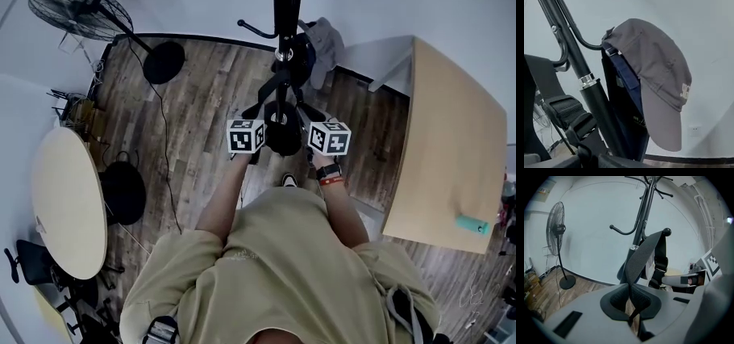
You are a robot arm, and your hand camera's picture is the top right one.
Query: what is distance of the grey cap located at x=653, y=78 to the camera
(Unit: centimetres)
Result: Maybe 21.2 cm.
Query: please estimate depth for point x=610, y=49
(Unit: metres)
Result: Roughly 0.214 m.
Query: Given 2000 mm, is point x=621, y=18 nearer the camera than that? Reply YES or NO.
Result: YES
